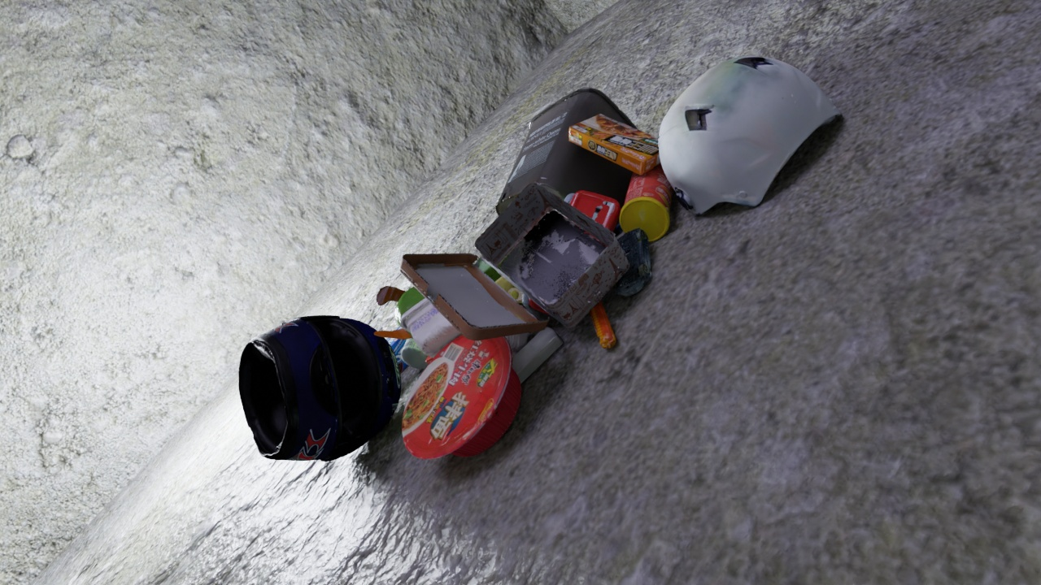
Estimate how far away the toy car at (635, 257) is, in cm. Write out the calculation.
Edge pixels: (636, 228), (632, 296)
True size ≈ 9.4 cm
Size in the image = √((636 - 632)² + (296 - 228)²) = 68 px
Focal length ≈ 750 px
Depth = focal length · true size / size in the image = 750 · 9.4 / 68 = 103.7 cm
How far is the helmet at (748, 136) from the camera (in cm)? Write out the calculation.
Edge pixels: (799, 70), (681, 202)
True size ≈ 24.2 cm
Size in the image = √((799 - 681)² + (202 - 70)²) = 177 px
Depth = focal length · true size / size in the image = 750 · 24.2 / 177 = 102.5 cm
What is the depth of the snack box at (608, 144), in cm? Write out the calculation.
Edge pixels: (577, 123), (659, 163)
True size ≈ 14.1 cm
Size in the image = √((659 - 577)² + (163 - 123)²) = 91 px
Depth = focal length · true size / size in the image = 750 · 14.1 / 91 = 116.2 cm
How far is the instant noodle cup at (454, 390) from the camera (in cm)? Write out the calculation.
Edge pixels: (461, 336), (461, 456)
True size ≈ 15.9 cm
Size in the image = 456 - 336 = 120 px
Depth = focal length · true size / size in the image = 750 · 15.9 / 120 = 99.4 cm
